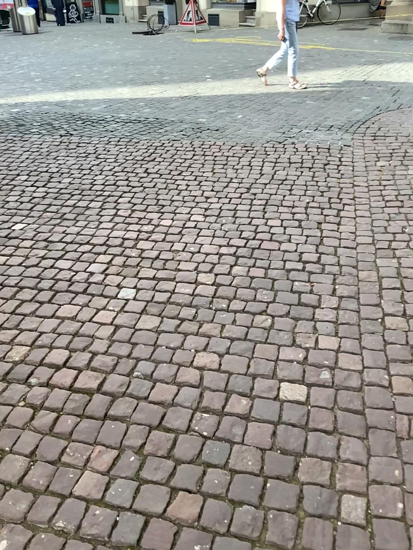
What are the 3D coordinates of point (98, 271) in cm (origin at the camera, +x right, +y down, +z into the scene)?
(-62, -2, 288)

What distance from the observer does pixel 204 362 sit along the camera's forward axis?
217cm

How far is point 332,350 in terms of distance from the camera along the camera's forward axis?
221 cm

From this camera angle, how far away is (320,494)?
1605mm

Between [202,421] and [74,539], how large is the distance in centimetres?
58

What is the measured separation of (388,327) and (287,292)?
0.55 metres

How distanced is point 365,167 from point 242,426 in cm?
312

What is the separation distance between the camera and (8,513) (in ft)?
5.22

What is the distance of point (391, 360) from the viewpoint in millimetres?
2124

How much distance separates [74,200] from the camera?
12.6ft

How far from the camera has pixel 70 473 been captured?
67.1 inches

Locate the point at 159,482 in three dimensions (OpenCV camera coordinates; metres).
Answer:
(-0.15, 0.69, 1.66)

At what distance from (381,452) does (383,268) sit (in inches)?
51.3

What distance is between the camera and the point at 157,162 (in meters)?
4.58

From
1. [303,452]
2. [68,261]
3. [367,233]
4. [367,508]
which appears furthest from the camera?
[367,233]

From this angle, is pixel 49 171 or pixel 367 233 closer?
pixel 367 233

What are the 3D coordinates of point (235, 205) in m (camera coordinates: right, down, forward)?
(0.21, -0.52, 3.67)

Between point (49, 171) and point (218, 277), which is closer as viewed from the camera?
point (218, 277)

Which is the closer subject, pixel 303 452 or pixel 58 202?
pixel 303 452

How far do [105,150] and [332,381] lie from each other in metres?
3.65

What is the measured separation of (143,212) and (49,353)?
5.25 feet

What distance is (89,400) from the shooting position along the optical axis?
6.51ft

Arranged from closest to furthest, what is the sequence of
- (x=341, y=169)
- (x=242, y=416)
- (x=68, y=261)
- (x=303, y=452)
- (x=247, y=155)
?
(x=303, y=452) < (x=242, y=416) < (x=68, y=261) < (x=341, y=169) < (x=247, y=155)
